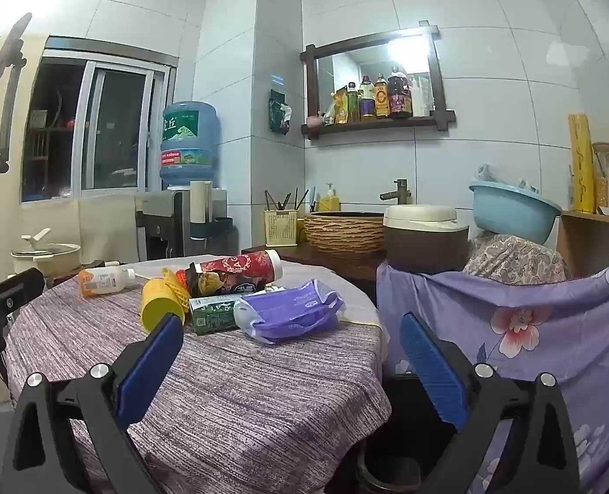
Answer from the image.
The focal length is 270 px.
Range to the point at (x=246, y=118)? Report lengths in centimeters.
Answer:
Roughly 106.1 centimeters
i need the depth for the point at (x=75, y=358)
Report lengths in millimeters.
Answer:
Roughly 249 millimeters
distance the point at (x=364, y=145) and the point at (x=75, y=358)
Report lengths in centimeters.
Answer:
Roughly 130.2 centimeters
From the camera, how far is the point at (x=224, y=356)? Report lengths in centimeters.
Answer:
Roughly 33.2 centimeters
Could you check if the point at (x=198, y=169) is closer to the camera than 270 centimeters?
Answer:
Yes
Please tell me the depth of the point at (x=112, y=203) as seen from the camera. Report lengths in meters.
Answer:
Roughly 1.010 meters
